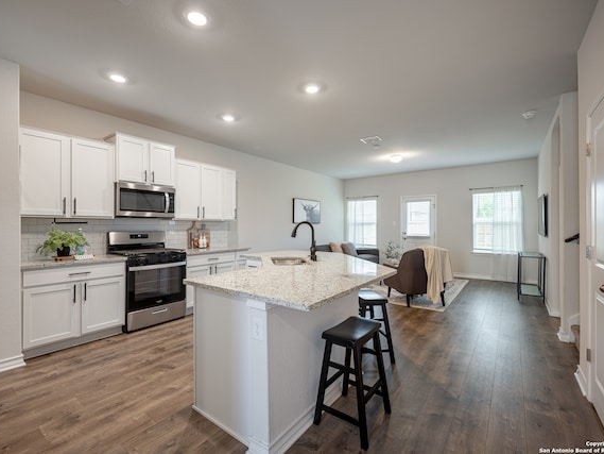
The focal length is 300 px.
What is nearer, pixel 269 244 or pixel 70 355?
pixel 70 355

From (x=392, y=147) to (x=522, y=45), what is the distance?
2858 millimetres

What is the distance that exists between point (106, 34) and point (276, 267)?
214cm

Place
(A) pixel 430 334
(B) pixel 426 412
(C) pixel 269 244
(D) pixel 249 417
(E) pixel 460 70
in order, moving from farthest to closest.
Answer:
(C) pixel 269 244 → (A) pixel 430 334 → (E) pixel 460 70 → (B) pixel 426 412 → (D) pixel 249 417

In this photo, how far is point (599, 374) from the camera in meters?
1.99

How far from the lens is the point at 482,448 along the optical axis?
67.4 inches

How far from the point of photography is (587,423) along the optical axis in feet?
6.33

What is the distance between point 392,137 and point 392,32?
103 inches

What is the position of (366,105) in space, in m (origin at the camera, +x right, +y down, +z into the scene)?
(0.73, -1.37, 3.44)

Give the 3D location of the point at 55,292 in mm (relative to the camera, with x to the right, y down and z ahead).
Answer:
(-2356, 629, 2789)

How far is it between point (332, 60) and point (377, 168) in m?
4.88

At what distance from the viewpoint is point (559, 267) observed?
11.9 ft

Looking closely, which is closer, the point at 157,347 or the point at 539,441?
the point at 539,441

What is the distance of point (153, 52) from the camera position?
2.33 meters

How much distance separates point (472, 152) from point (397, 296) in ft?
9.88

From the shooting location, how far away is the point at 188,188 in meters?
4.22

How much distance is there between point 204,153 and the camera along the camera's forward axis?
4.80 metres

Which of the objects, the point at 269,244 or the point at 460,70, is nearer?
the point at 460,70

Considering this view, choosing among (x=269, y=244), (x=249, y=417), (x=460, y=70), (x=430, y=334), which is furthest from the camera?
(x=269, y=244)

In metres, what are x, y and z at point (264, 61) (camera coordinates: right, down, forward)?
(-0.31, -1.38, 2.50)

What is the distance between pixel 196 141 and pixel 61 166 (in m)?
2.04

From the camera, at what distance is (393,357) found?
276 centimetres

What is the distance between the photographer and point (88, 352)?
286 centimetres
